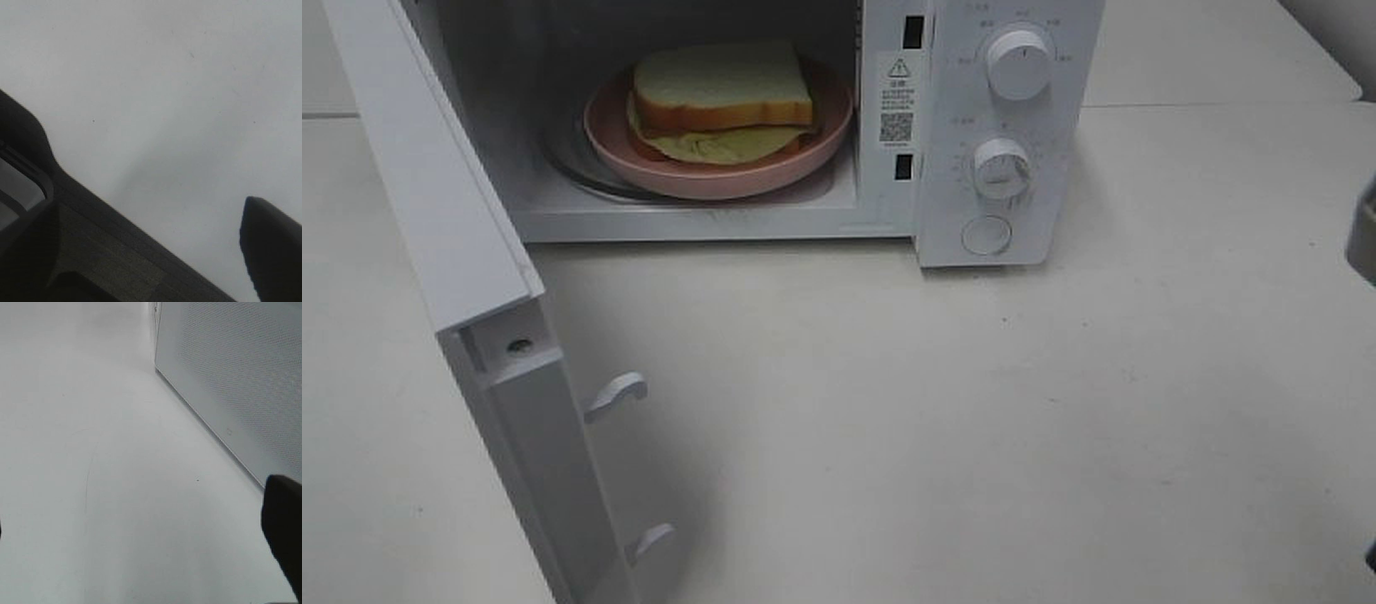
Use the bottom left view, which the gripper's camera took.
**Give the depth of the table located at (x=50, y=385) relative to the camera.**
About 51.2 centimetres.

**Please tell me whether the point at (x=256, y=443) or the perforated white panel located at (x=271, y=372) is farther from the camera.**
The point at (x=256, y=443) is further away.

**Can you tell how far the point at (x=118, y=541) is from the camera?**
Estimated at 37.5 centimetres.

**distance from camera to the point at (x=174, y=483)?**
42.5 centimetres from the camera.

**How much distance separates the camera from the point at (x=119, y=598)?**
It's 34.2 centimetres away.

